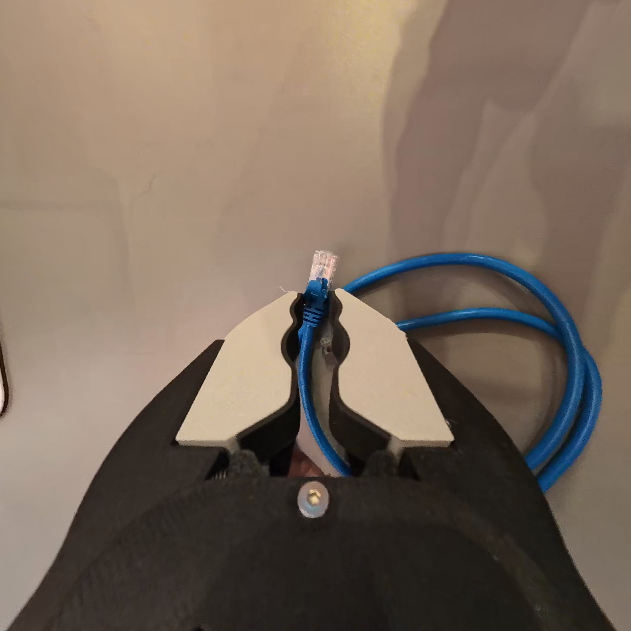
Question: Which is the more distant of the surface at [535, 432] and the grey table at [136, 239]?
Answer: I'd go with the grey table at [136, 239].

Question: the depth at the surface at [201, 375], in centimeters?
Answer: Around 8.0 cm.

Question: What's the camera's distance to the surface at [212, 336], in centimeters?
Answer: The camera is 16.9 cm from the surface at [212, 336].

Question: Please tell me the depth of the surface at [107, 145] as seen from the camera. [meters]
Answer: Estimated at 0.168 m.

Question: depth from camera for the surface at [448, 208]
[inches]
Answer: It's 5.4 in away.

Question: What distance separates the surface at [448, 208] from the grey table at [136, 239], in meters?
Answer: roughly 0.188 m

